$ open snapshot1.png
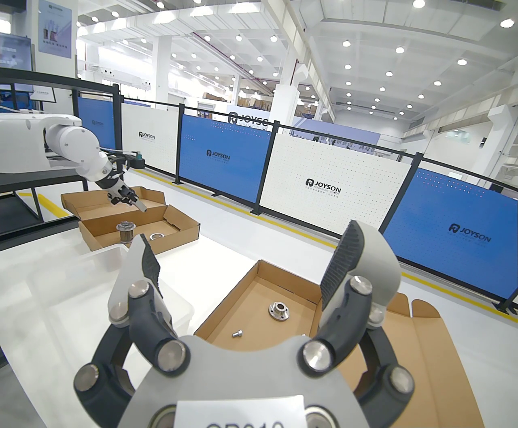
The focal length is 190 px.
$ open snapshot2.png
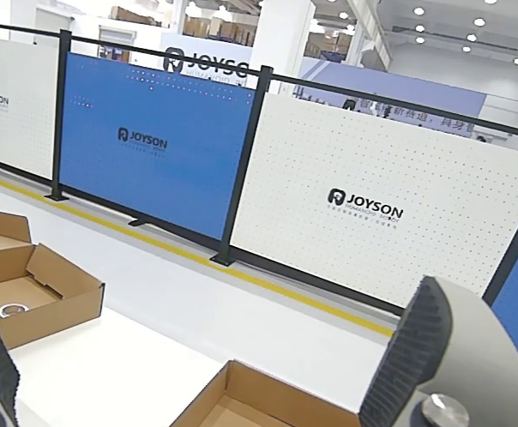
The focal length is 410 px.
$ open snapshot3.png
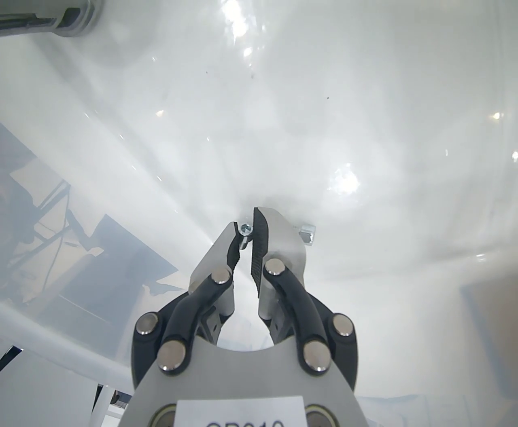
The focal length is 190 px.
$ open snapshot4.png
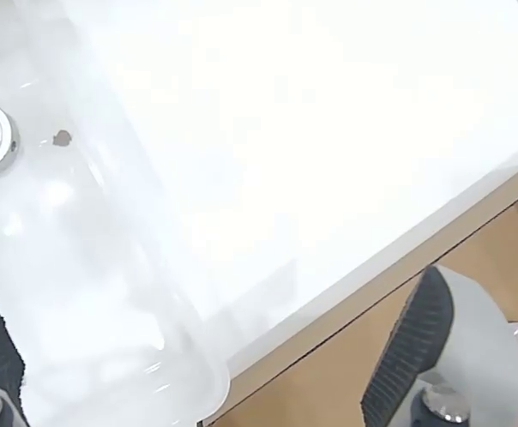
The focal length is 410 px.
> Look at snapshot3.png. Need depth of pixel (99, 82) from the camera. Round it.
The image puts pixel (99, 82) at a depth of 0.1 m.
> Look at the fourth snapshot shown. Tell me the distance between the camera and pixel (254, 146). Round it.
Pixel (254, 146) lies at roughly 0.3 m from the camera.
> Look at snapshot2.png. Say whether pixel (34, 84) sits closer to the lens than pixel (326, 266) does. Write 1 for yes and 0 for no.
0
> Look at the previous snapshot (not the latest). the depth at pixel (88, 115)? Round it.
The z-distance from the camera to pixel (88, 115) is 0.1 m.
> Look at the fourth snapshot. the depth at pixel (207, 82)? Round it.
Seen from the camera, pixel (207, 82) lies at a depth of 0.3 m.
